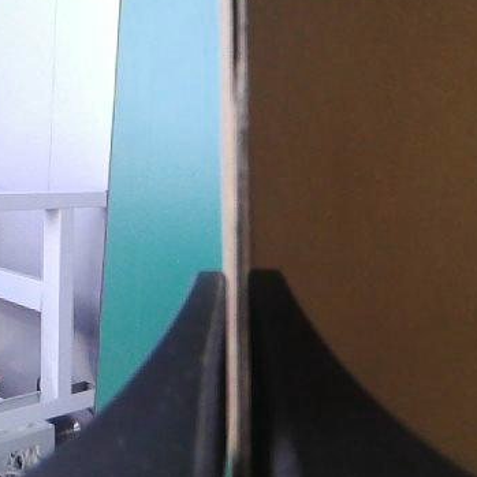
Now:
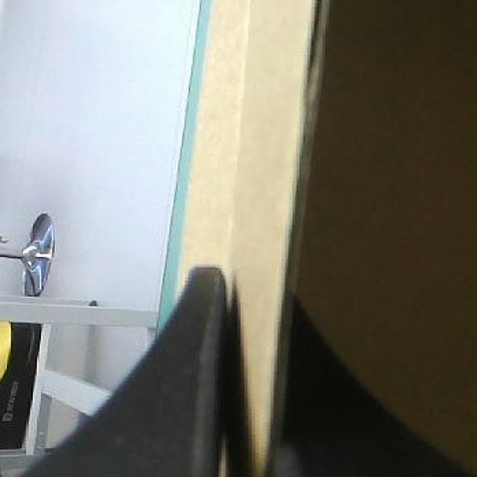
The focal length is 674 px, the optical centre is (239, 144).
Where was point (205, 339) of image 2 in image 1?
on the gripper
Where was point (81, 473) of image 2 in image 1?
on the gripper
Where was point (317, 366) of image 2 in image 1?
on the gripper
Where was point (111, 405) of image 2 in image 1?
on the gripper
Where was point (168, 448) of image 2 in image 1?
on the gripper
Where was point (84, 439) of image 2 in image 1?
on the gripper
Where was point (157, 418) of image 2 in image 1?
on the gripper
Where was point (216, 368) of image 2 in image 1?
on the gripper
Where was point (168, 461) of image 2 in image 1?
on the gripper
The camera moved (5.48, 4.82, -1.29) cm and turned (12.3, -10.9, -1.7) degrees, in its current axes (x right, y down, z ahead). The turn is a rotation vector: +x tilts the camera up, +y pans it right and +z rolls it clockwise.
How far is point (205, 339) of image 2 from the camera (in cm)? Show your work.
In image 1: it moves with the camera, so can't triangulate
Depth by eye ≈ 9.0 cm
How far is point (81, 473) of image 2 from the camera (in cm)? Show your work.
In image 1: it moves with the camera, so can't triangulate
Depth by eye ≈ 6.2 cm
